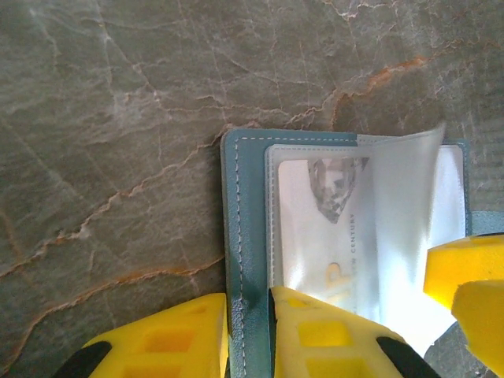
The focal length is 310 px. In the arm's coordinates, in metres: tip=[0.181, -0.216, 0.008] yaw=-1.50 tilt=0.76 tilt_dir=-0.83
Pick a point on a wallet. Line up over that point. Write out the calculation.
Wallet: at (335, 216)
Where the gripper would land: (252, 304)
Error right in the image ≈ 0.031 m
Error up in the image ≈ 0.025 m
Image right, in the arm's axes = (cos(yaw), sin(yaw)) = (cos(-1.50), sin(-1.50)) = (0.071, -0.997)
Image up, in the arm's axes = (-sin(yaw), cos(yaw)) = (0.997, 0.071)
Move = error right × image right + error up × image up = 0.031 × (0.071, -0.997) + 0.025 × (0.997, 0.071) = (0.027, -0.029) m
Target = tip + move = (0.181, -0.216) + (0.027, -0.029) = (0.208, -0.245) m
Distance to move = √(0.027² + (-0.029)²) = 0.040 m
Already lined up (within 0.02 m)? 0.040 ≥ 0.02, so no
